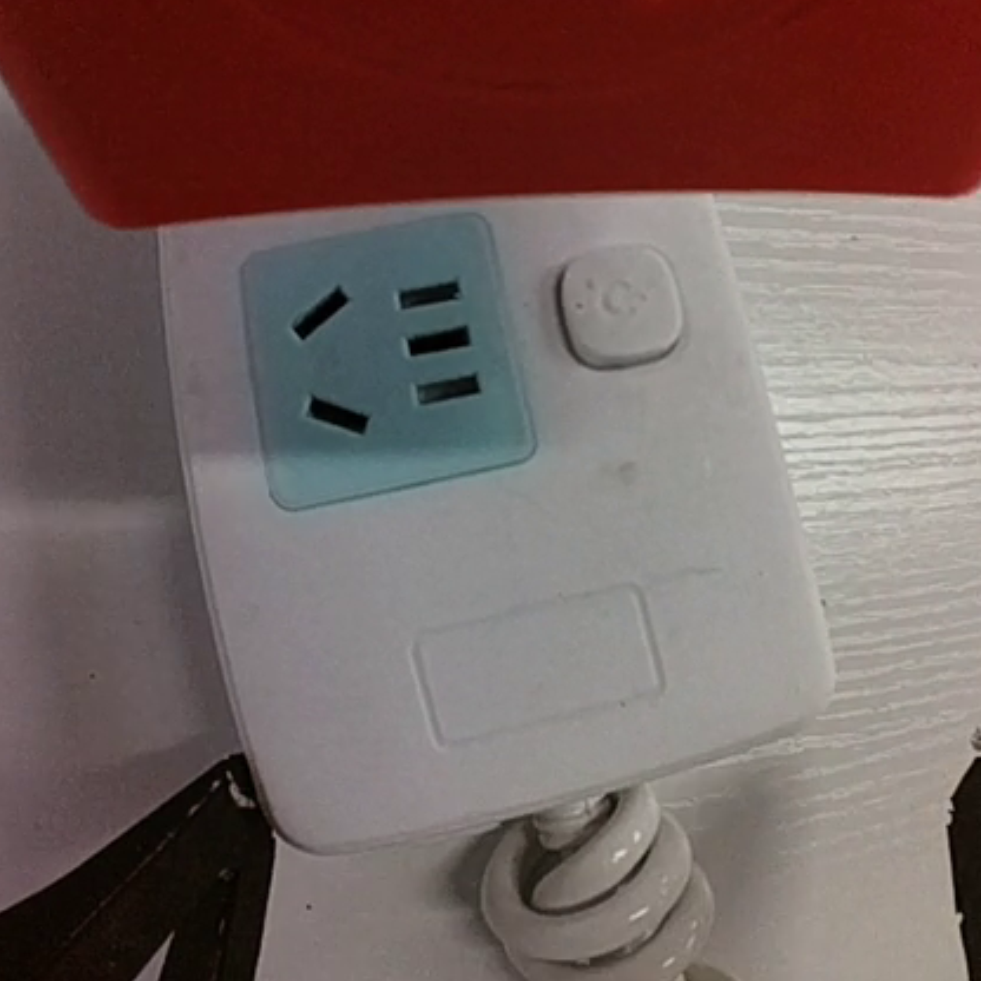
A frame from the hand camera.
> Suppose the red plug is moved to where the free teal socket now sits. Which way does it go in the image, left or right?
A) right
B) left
B) left
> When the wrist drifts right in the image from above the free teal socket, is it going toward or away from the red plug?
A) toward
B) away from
A) toward
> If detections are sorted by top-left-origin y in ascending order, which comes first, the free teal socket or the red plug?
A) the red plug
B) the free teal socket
A) the red plug
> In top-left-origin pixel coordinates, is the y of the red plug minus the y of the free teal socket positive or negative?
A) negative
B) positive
A) negative
